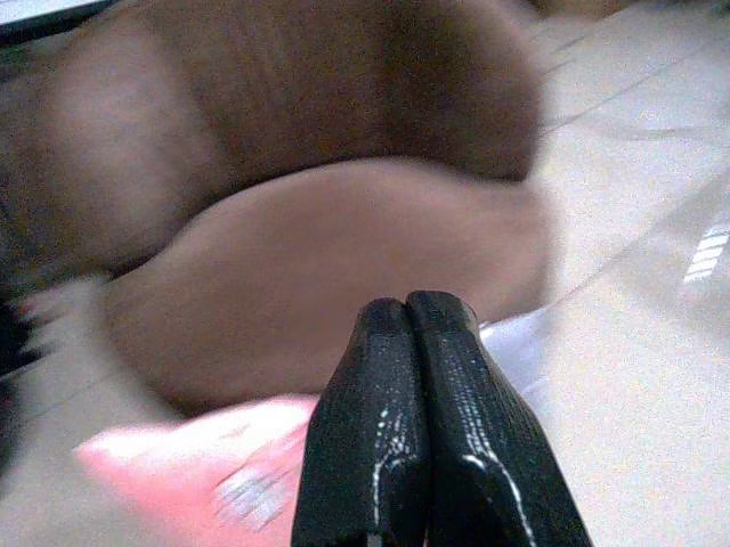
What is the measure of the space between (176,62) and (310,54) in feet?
0.797

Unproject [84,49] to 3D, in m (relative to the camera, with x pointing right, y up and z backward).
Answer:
(-0.486, 0.386, -0.797)

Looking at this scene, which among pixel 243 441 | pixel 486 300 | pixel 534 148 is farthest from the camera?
pixel 534 148

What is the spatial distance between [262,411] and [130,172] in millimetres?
499

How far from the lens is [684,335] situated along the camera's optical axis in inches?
37.61

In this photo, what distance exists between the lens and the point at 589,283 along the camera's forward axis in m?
1.110

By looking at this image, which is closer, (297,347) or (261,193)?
(297,347)

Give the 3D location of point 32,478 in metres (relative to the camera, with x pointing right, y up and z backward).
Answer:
(-0.684, -0.418, -0.950)

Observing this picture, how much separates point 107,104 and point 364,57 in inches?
17.92

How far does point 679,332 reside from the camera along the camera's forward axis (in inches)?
37.97

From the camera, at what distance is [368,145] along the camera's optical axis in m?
0.946

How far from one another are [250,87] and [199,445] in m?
0.642

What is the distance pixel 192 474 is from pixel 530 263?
0.534 meters

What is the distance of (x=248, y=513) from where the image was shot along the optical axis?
53.4 centimetres

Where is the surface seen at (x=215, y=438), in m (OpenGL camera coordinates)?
(-0.173, -0.187, -0.527)

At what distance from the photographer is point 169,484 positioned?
0.530m

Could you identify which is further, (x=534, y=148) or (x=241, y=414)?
(x=534, y=148)

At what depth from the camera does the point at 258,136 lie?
35.54 inches

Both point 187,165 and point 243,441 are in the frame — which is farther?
point 187,165

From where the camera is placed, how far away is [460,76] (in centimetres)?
79.3

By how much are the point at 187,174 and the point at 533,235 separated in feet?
2.044

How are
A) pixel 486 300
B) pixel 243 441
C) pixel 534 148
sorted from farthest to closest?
1. pixel 534 148
2. pixel 486 300
3. pixel 243 441

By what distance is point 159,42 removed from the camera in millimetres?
831
